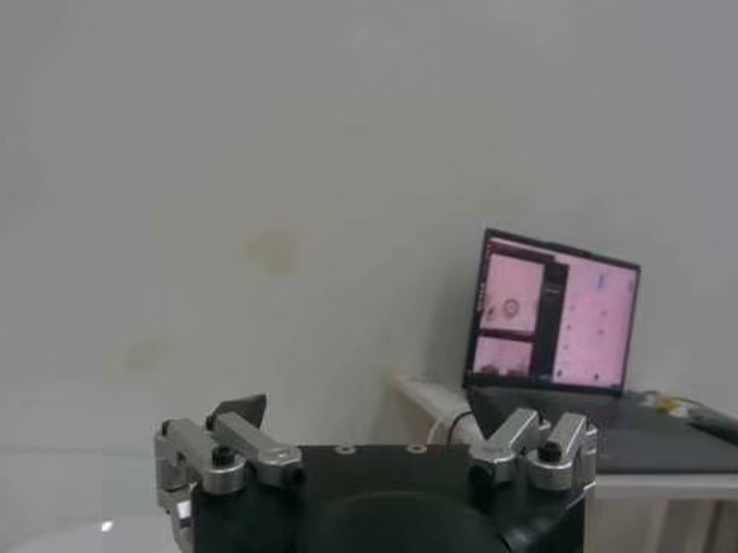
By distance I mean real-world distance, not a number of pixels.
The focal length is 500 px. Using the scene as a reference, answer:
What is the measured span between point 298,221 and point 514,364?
417 mm

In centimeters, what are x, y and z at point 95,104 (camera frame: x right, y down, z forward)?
(-36.3, -22.8, 64.1)

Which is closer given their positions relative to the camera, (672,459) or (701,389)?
(672,459)

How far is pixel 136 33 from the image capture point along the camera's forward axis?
0.65 m

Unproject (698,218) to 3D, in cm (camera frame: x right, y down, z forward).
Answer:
(67.9, -11.9, 104.7)

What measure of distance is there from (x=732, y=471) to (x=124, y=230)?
861mm

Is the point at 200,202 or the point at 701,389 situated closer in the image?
the point at 200,202

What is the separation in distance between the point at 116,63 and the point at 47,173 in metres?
0.17

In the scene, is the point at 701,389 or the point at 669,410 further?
the point at 701,389

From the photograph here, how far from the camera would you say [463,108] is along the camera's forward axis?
84.1cm

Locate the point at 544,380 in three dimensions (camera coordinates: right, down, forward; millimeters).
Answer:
(295, 176, 842)

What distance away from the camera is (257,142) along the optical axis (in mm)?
723

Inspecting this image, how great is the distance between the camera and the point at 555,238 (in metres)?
0.93

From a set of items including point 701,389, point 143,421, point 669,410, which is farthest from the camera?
point 701,389

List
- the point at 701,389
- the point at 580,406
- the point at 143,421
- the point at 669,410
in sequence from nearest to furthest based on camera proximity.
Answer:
the point at 143,421 → the point at 580,406 → the point at 669,410 → the point at 701,389

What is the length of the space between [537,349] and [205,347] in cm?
53.5

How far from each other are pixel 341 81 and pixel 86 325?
513mm

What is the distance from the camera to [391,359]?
82.9 cm

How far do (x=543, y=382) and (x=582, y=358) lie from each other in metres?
0.10

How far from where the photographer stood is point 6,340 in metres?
0.62

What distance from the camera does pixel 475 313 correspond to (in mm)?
780

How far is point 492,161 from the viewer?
86.8 cm

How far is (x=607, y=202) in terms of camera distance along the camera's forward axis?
96.5cm
